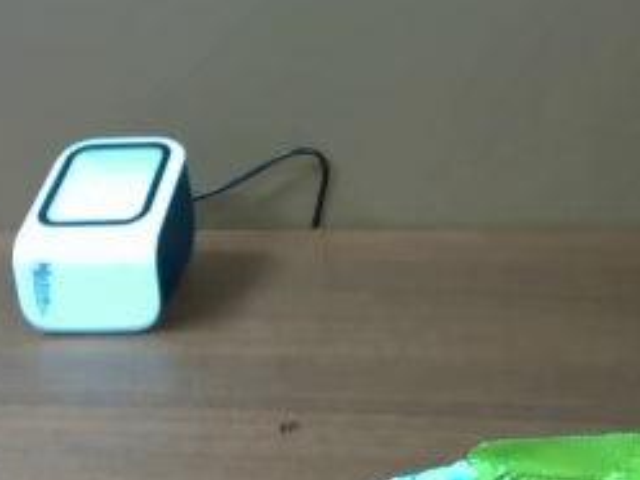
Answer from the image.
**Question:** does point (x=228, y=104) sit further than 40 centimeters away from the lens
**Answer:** yep

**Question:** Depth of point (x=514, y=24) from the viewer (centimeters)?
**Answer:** 56.2

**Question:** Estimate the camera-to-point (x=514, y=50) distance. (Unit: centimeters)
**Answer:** 57.0

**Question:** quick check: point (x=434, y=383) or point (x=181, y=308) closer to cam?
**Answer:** point (x=434, y=383)

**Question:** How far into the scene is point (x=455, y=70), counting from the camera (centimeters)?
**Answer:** 58.5

